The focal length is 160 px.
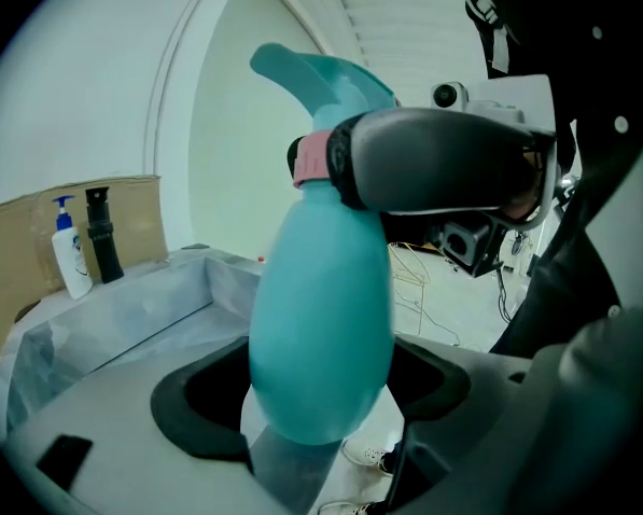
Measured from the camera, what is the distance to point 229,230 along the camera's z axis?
761 mm

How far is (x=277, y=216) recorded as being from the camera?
43.14 inches

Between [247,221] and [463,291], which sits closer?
[247,221]

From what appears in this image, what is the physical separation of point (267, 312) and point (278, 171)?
1.128 m

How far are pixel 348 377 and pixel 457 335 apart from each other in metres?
1.718

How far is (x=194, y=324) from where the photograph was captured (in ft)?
0.948

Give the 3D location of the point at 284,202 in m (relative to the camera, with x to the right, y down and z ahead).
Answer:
(-0.269, -0.409, 1.140)

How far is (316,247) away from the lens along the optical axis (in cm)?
6.7

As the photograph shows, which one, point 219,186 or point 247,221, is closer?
point 219,186

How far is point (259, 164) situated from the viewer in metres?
0.823

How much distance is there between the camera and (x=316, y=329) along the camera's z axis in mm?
64

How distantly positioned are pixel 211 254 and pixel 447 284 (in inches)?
106.46

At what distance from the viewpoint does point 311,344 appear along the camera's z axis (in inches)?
2.54

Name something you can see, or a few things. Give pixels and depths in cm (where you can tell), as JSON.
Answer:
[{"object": "white pump bottle", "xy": [69, 256]}, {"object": "teal spray bottle", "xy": [322, 329], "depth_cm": 6.4}, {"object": "pink collar", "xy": [312, 161]}, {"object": "dark bottle", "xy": [101, 236]}]

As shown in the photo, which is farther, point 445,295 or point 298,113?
point 445,295

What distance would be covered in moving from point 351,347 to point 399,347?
1.33 inches

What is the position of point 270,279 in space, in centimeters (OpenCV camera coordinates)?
(-2.4, 1.0, 7.4)

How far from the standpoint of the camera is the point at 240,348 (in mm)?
76
